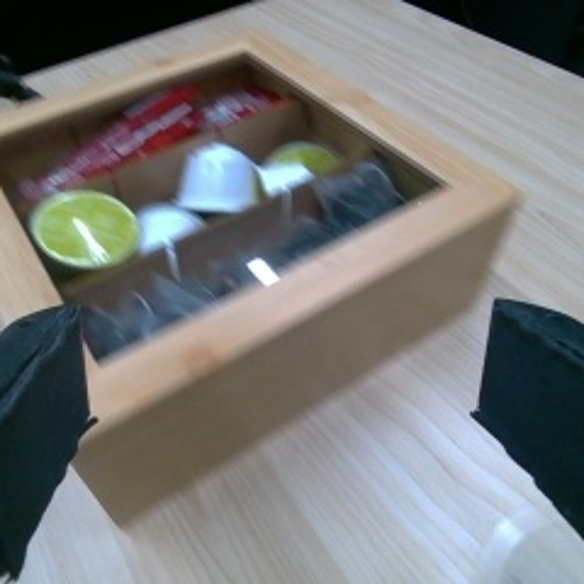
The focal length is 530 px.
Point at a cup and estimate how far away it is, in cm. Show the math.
Position in the image: (220, 173)
Edge pixels: (186, 172), (259, 190)
Apparent size = sqrt((259 - 186)^2 + (190 - 172)^2) = 75 px
Actual size: about 4.3 cm
Depth = focal length * actual size / apparent size = 530 * 4.3 / 75 = 30.4 cm
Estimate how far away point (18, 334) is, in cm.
8.4
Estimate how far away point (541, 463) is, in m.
0.082
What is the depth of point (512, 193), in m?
0.251
